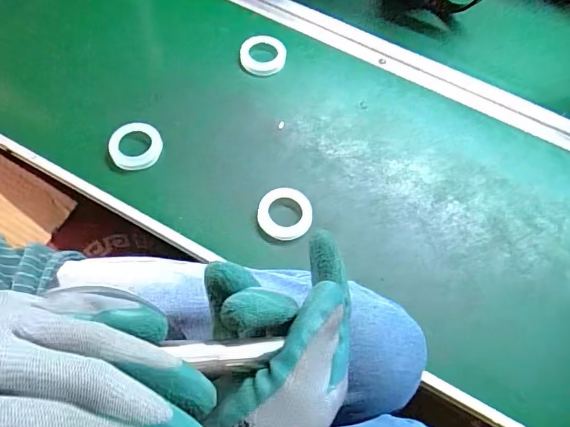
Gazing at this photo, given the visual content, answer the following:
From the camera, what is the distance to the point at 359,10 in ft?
2.31

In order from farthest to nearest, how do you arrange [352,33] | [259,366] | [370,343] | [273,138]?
1. [352,33]
2. [273,138]
3. [370,343]
4. [259,366]

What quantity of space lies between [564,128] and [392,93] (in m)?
0.22

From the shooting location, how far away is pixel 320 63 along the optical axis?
0.59m

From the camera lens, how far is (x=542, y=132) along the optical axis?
0.57 m

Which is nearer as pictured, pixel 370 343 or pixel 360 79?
pixel 370 343

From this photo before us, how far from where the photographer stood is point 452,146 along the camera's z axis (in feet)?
1.81

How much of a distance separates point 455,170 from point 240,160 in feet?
0.83

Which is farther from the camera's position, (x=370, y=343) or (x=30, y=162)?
(x=30, y=162)

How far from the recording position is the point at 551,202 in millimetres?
524

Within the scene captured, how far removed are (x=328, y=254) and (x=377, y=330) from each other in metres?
0.08

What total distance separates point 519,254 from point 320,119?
10.62 inches

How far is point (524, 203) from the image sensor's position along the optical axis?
521 mm

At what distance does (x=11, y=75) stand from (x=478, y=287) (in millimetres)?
674

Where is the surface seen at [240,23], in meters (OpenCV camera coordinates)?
(-0.060, -0.255, 0.615)

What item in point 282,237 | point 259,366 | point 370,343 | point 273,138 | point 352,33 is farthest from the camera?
point 352,33

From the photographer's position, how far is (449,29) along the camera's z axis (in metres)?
0.64

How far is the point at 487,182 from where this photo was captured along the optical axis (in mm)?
532

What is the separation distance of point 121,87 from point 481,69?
49.8 cm

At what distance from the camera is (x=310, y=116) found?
554mm

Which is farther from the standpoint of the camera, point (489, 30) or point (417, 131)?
point (489, 30)

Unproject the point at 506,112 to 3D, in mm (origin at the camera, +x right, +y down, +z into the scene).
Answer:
(281, -128, 580)

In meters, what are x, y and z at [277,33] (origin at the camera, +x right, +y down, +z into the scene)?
(-0.010, -0.235, 0.598)
